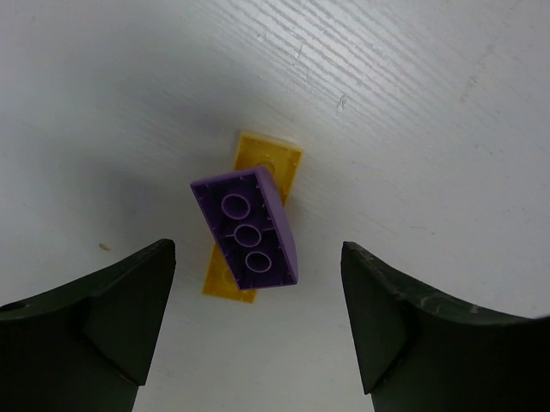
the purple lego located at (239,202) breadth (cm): 3.6
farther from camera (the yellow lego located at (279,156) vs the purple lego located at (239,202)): yellow lego
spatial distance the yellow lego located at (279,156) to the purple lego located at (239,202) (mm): 38
